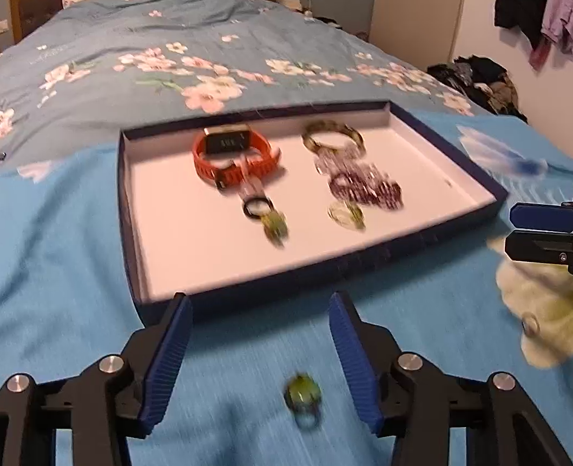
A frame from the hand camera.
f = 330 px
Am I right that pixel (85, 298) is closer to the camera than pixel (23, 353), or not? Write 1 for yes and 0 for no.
0
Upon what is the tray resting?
The tray is resting on a blue cloth.
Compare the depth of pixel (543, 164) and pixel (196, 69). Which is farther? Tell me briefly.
It's pixel (196, 69).
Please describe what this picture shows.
The picture shows a dark-rimmed tray with a white interior holding several ring-shaped and beaded accessories, on blue fabric with floral fabric behind it and gripper parts at the edges.
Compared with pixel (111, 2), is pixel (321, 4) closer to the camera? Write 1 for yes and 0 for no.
0
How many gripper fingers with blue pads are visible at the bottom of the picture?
Two gripper fingers with blue pads are visible.
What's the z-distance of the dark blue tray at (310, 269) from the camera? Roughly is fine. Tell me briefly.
0.18 meters, roughly.
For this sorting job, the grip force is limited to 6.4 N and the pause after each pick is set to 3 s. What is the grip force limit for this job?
6.4 N
